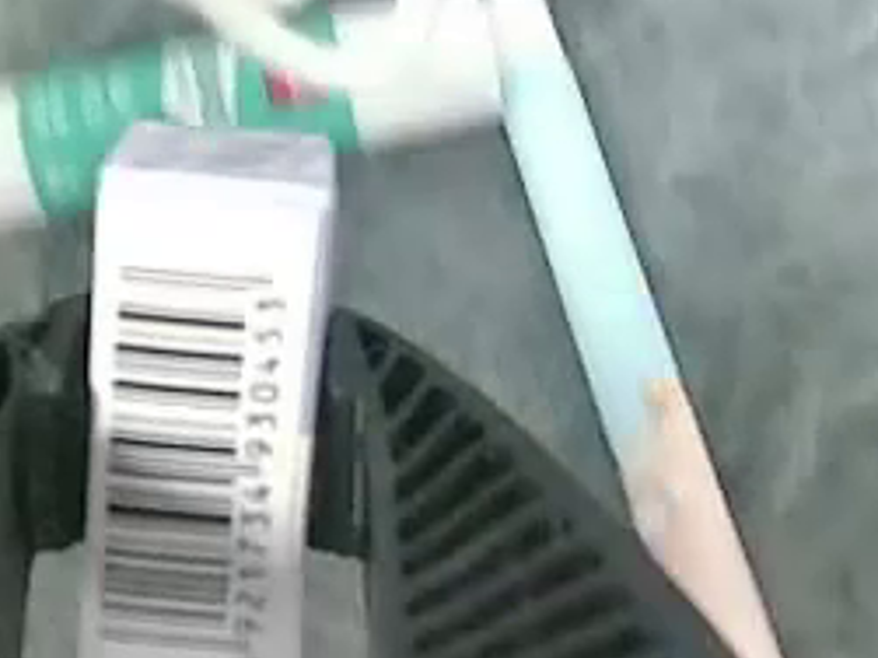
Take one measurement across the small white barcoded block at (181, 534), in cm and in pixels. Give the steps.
Physical size ≈ 1.7 cm
Endpoints: (89, 529), (305, 541)
Size in the image = √((305 − 89)² + (541 − 529)²) = 216 px
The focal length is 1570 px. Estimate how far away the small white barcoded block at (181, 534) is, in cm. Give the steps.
Depth = focal length × physical size ÷ size in the image = 1570 × 1.7 ÷ 216 = 12.4 cm
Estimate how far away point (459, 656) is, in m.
0.094
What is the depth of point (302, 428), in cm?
12.2
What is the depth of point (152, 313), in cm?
12.0
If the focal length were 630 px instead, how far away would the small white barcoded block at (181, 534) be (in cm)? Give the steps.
Depth = focal length × physical size ÷ size in the image = 630 × 1.7 ÷ 216 = 5.0 cm
